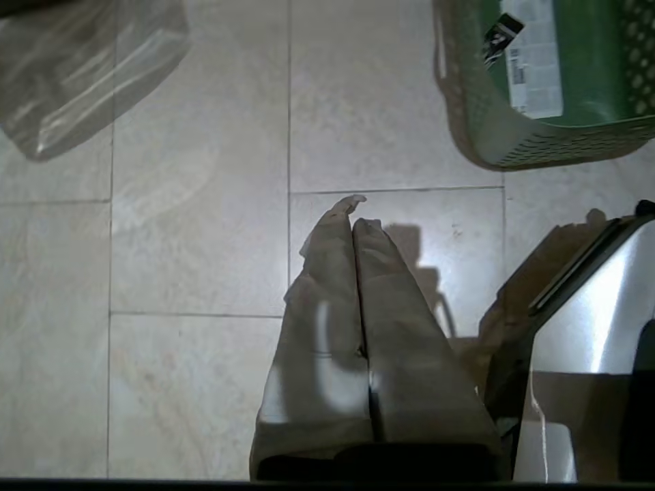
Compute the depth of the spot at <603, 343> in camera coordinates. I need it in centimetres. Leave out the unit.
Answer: 42.0
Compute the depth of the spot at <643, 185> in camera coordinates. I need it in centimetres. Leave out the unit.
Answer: 64.6
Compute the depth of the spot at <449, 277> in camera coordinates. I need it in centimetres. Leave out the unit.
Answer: 68.2
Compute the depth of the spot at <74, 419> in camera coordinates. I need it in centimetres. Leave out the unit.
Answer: 77.4
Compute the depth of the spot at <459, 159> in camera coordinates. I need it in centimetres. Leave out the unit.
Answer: 68.9
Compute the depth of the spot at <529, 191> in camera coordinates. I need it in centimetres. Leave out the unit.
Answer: 67.1
